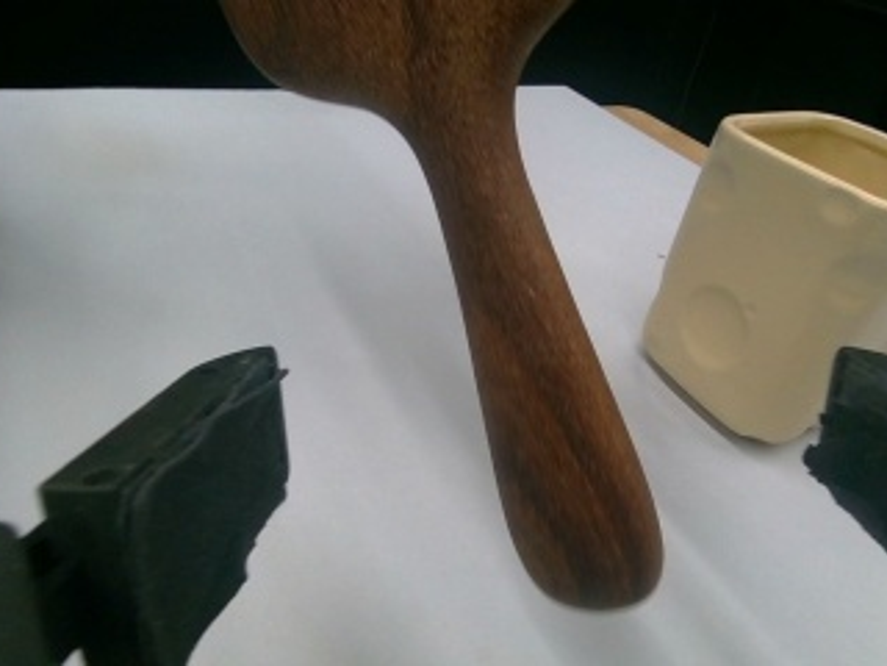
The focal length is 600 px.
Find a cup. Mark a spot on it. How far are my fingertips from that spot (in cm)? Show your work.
Where the fingertips would meet: at (548, 367), depth ≈ 11.2 cm
Cup: at (838, 220), depth ≈ 18.6 cm
Forward = object depth − fingertip depth = 18.6 − 11.2 = 7.4 cm
Right of the fingertips ≈ 9.6 cm
Down from the fingertips ≈ -4.1 cm
Straight-line distance = √(forward² + right² + down²) = √(7.4² + 9.6² + (-4.1)²) = 12.8 cm
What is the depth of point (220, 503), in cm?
7.1
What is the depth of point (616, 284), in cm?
33.1
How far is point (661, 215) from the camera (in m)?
0.41
